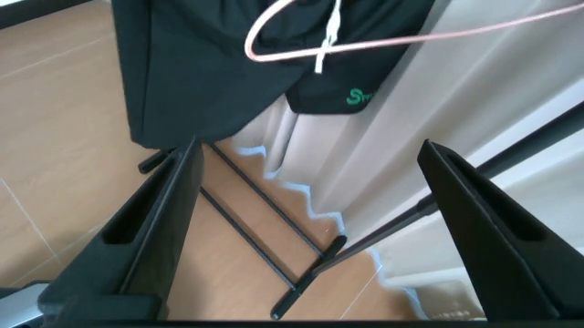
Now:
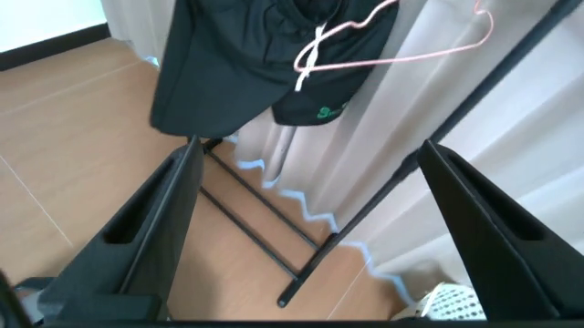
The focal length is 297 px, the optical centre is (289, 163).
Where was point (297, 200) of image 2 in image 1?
[301, 195]
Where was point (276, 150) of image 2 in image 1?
[276, 139]
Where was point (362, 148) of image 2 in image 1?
[379, 147]
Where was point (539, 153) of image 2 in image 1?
out of view
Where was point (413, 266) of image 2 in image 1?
[434, 283]
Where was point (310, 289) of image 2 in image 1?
[310, 299]
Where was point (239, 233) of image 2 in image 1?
[232, 231]
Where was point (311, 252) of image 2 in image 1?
[313, 258]
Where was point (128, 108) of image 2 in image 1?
[116, 83]
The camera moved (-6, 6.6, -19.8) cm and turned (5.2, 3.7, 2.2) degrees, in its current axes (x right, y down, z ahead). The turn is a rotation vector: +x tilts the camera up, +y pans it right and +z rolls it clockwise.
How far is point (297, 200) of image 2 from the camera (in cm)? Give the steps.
Same point in image 1: (301, 195)
Lens distortion: small
Corrected for the turn = (301, 195) rotated by (-5.2, -3.7, -2.2) degrees = (284, 222)
Shift in y = 222 − 200 = 22 px
Pixels from centre = 222 − 163 = 59 px
Depth = (focal length × move down − pixels from centre × move ahead) ÷ shift = (297 × 6.6 − 59 × (-19.8)) ÷ 22 = (1960.2 − (-1168.2)) ÷ 22 = 3128.4 ÷ 22 = 142.2 cm
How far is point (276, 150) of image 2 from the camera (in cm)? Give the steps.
Same point in image 1: (276, 139)
Lens distortion: small
Corrected for the turn = (276, 139) rotated by (-5.2, -3.7, -2.2) degrees = (256, 167)
Shift in x = 256 − 276 = -20 px
Pixels from centre = 256 − 289 = -33 px
Depth = (focal length × move right − pixels from centre × move ahead) ÷ shift = (297 × (-6) − (-33) × (-19.8)) ÷ (-20) = (-1782 − 653.4) ÷ (-20) = -2435.4 ÷ (-20) = 121.8 cm
